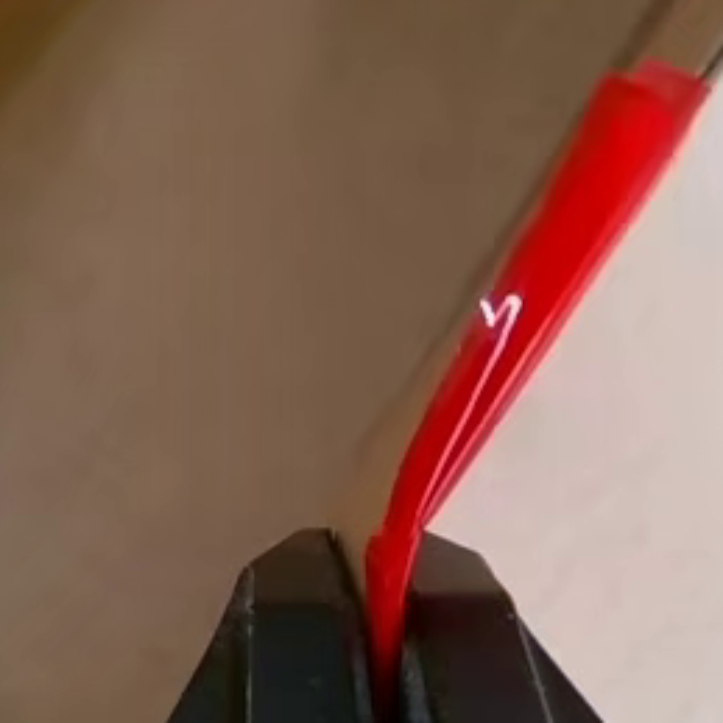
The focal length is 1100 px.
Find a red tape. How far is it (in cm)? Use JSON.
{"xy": [528, 358], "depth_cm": 7.0}
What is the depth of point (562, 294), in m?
0.07
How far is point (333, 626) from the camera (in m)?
0.07
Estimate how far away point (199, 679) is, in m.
0.07
